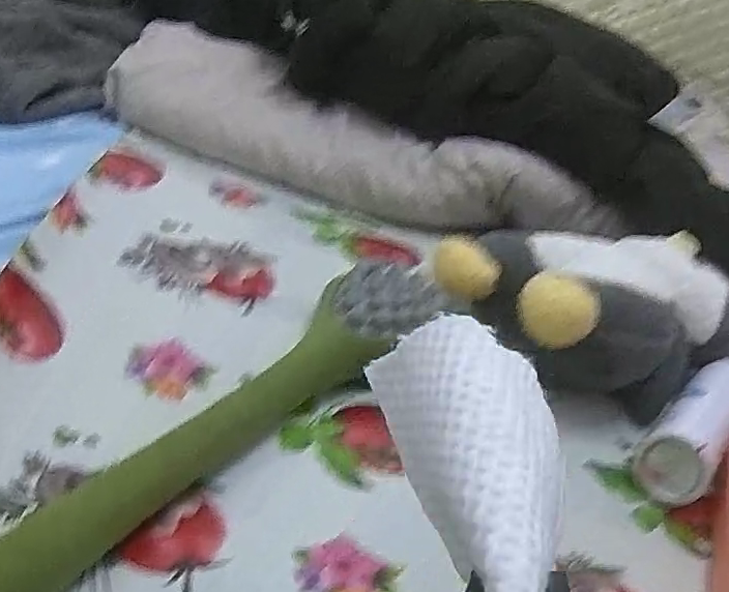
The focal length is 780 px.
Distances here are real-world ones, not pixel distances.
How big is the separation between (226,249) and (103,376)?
0.660ft

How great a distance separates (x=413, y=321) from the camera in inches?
21.96

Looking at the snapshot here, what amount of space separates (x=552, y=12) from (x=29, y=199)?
32.72 inches

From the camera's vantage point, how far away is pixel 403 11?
84.0 centimetres

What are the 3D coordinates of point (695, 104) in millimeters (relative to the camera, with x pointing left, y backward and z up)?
(-647, -1439, 408)

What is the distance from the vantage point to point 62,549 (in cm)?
32.4

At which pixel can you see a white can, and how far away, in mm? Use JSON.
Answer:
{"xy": [692, 434], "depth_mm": 527}

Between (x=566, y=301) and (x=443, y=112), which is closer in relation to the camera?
(x=566, y=301)

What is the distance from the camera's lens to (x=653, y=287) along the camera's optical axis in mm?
611

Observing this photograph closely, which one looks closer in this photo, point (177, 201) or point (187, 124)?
point (177, 201)

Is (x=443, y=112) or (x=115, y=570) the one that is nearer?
(x=115, y=570)

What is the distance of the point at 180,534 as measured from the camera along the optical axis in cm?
38.3

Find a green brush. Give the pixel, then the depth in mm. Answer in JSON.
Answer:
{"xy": [127, 506], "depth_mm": 363}

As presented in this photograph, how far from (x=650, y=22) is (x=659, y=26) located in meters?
0.028

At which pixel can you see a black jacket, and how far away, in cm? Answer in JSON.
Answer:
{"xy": [478, 61], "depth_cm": 85.6}

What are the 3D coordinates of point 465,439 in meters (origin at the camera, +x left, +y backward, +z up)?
(-0.019, -0.145, -0.027)

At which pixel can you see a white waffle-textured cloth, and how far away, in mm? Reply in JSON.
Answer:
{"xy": [484, 465], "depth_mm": 141}

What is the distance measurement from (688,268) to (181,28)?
68.2cm

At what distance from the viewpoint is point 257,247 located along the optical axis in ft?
2.172

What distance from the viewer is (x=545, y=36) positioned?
1000 mm

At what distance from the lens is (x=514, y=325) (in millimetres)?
604
